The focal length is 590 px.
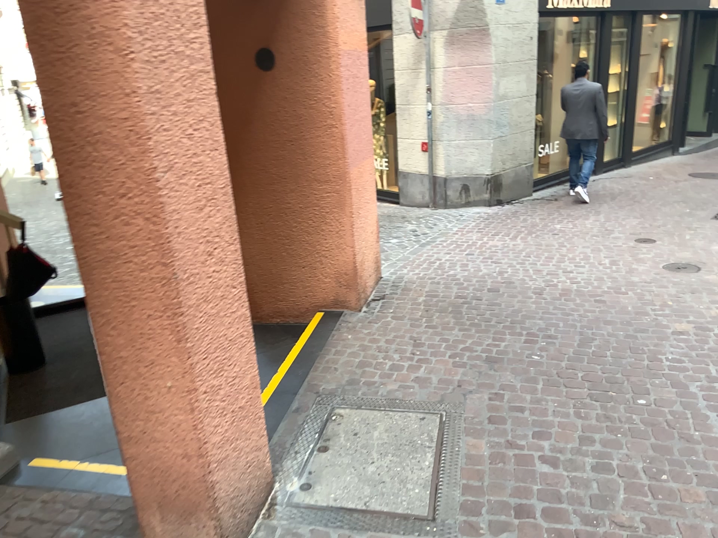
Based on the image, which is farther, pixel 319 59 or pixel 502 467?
pixel 319 59

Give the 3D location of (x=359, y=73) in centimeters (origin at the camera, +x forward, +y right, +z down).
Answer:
(406, 4, -134)

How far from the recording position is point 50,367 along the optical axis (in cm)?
398

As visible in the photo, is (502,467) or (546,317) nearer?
(502,467)

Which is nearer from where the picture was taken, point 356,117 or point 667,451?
point 667,451

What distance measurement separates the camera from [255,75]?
3.89 meters

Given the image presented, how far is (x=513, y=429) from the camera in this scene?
2709mm

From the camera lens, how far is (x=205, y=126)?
180 centimetres

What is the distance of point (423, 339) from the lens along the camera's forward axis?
3.75 m

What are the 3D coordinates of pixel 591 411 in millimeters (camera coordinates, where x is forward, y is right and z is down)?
(2820, 1133, 677)

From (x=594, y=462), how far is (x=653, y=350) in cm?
134

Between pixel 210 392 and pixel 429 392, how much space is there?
152 cm

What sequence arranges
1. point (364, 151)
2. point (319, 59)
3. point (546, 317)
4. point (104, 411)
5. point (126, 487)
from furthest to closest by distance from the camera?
1. point (364, 151)
2. point (546, 317)
3. point (319, 59)
4. point (104, 411)
5. point (126, 487)

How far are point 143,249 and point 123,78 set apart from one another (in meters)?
0.46

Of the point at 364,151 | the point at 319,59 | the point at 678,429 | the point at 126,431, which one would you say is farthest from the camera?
the point at 364,151

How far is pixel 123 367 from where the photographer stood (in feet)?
5.96

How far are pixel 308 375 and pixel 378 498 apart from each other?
1.13 meters

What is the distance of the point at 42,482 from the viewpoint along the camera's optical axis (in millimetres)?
2461

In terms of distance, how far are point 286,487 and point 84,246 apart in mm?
1251

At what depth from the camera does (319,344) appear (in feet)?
12.2

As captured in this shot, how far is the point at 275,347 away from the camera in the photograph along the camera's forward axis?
13.1 feet

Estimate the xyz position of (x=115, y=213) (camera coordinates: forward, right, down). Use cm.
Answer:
(165, -66, -16)

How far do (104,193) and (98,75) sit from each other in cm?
31
